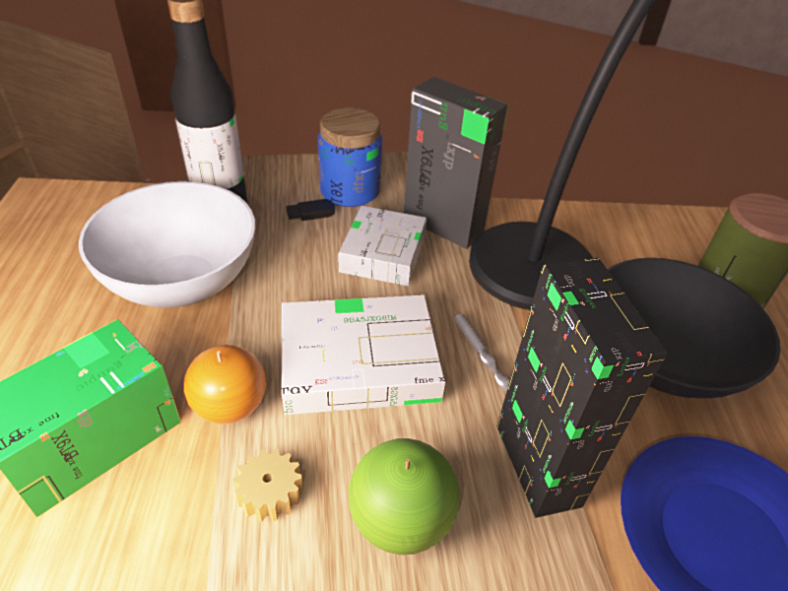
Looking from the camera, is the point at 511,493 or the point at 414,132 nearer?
the point at 511,493

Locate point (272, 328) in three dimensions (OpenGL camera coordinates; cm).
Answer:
(-11.6, -3.1, -58.9)

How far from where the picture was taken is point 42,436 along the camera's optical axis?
1.353 ft

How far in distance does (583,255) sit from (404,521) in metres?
0.379

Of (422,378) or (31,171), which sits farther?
(31,171)

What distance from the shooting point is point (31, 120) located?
1397mm

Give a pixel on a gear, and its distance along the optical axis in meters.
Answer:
(268, 485), 0.453 meters

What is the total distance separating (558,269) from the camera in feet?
1.281

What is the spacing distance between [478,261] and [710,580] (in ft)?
1.127

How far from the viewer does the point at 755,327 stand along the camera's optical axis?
0.570m

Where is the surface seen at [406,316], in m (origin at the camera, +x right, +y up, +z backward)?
(0.011, -0.019, -0.567)

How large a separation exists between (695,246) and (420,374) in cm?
39.8

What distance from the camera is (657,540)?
45.0 cm

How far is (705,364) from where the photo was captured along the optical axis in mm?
579

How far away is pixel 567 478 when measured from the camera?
42.9 cm

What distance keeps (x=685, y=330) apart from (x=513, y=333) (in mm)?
171

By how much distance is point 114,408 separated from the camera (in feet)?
1.466

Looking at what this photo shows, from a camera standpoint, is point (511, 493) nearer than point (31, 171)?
Yes
